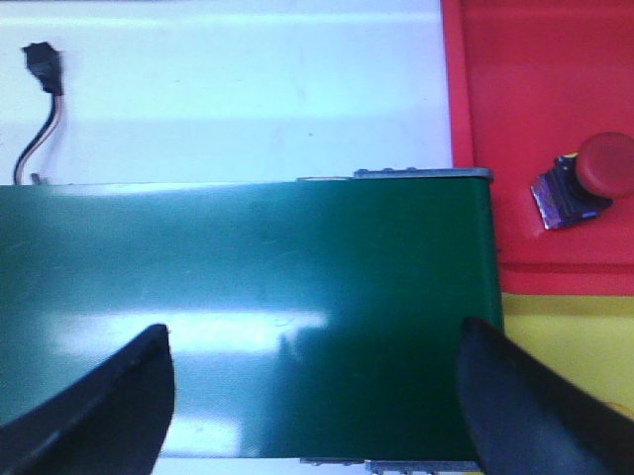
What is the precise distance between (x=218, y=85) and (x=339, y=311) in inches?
8.15

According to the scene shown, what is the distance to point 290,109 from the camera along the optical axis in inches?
14.44

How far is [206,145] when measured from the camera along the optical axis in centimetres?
36.0

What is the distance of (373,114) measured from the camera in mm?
364

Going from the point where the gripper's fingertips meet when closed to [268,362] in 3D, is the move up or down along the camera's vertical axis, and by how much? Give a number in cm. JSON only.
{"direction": "down", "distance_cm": 4.0}

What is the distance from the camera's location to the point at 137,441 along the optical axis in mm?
92

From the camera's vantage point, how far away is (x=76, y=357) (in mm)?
260

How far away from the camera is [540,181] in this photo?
12.92 inches

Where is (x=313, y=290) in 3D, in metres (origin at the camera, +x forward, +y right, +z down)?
(0.265, 0.000, 0.035)

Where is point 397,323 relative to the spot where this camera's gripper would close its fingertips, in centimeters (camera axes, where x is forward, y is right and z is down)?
(14.3, 4.2, 2.0)

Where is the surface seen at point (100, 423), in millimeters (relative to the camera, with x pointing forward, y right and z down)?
(78, -34, 31)

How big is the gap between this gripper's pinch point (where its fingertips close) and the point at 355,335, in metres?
0.146

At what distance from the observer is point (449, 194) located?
274mm

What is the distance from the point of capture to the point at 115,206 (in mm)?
276

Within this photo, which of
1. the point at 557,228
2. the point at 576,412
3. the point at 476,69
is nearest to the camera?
the point at 576,412

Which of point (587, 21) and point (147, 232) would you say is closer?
point (147, 232)

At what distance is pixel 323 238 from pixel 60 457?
0.687 feet

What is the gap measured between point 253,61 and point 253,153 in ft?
0.247

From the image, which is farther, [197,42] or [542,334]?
[197,42]

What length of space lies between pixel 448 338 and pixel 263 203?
12.4 centimetres

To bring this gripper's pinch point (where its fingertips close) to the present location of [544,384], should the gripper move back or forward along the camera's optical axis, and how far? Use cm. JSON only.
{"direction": "back", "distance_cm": 3.3}

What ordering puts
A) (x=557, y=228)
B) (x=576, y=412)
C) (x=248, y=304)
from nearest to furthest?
(x=576, y=412) < (x=248, y=304) < (x=557, y=228)

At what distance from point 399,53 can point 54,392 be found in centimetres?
32.0

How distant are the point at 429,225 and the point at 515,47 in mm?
191

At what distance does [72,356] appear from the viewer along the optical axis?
10.23 inches

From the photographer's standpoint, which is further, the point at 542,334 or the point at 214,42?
the point at 214,42

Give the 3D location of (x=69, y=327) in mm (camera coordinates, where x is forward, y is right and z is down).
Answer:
(263, -130, 54)
